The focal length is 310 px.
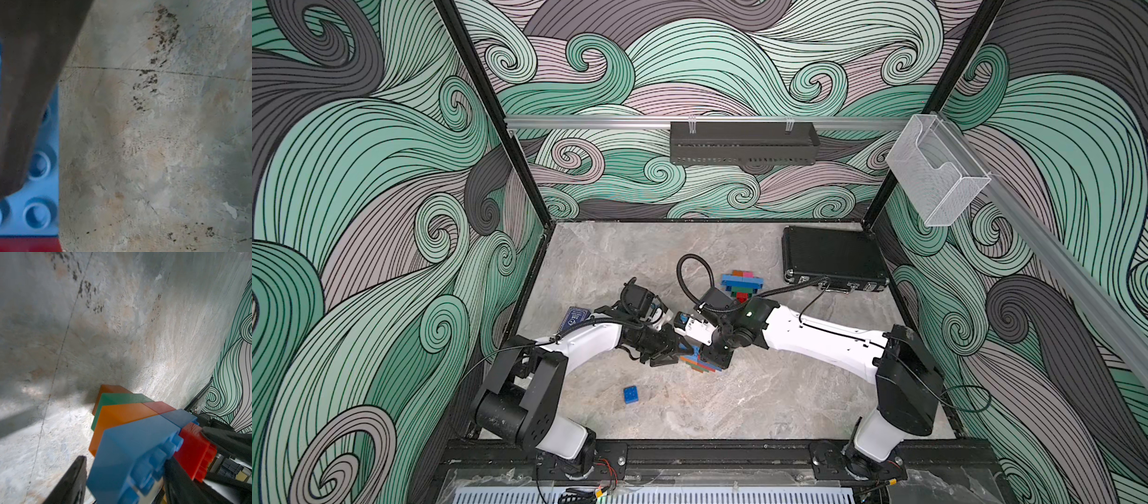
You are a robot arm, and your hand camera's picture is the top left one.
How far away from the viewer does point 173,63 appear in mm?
202

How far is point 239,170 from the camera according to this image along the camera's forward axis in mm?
220

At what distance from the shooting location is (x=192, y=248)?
213mm

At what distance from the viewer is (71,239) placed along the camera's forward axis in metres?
0.187

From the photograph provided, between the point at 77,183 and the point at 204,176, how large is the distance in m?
0.075

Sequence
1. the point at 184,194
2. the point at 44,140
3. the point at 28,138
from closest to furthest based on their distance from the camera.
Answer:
the point at 28,138
the point at 44,140
the point at 184,194

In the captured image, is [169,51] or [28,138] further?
[169,51]

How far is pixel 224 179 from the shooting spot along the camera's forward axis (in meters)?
0.218

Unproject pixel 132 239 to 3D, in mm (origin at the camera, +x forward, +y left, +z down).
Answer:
(200, -2, 63)

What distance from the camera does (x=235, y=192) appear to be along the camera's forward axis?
0.723ft

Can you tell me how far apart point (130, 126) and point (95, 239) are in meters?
0.066

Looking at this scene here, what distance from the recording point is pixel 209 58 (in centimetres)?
21.0

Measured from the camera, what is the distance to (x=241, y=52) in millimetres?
216

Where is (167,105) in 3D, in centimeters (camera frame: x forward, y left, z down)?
(20.3, -2.1, -1.1)

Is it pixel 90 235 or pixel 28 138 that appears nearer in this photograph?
pixel 28 138

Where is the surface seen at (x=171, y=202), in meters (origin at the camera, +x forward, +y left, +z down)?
(0.207, -0.024, 0.042)

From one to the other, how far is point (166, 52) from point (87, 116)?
2.21 inches

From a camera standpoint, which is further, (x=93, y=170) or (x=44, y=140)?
(x=93, y=170)

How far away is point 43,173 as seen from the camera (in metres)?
0.098

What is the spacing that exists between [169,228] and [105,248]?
39mm

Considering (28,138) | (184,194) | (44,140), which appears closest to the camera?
(28,138)

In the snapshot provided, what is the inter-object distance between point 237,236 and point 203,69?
96 mm
